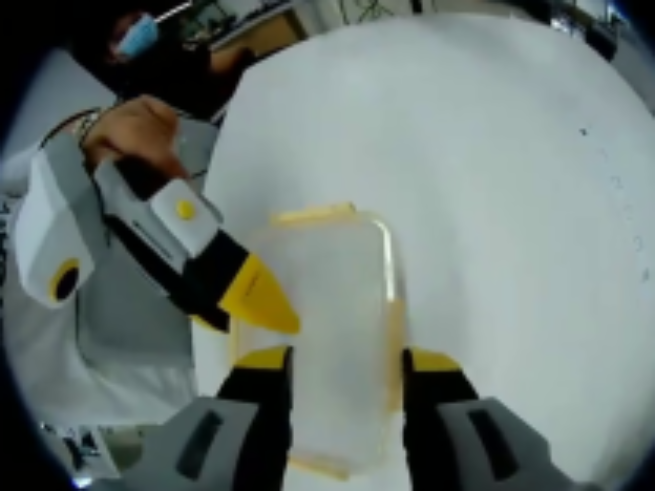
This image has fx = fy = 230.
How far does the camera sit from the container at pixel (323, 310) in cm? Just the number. 20.1
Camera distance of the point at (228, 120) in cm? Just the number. 38.4
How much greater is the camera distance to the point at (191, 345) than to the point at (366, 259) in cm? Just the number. 5.8
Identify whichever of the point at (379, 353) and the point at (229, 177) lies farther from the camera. point at (229, 177)
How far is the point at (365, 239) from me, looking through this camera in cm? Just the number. 20.6
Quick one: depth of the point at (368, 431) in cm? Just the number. 15.1
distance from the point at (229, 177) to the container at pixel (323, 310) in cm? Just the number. 24.0
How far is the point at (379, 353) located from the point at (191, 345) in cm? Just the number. 25.5
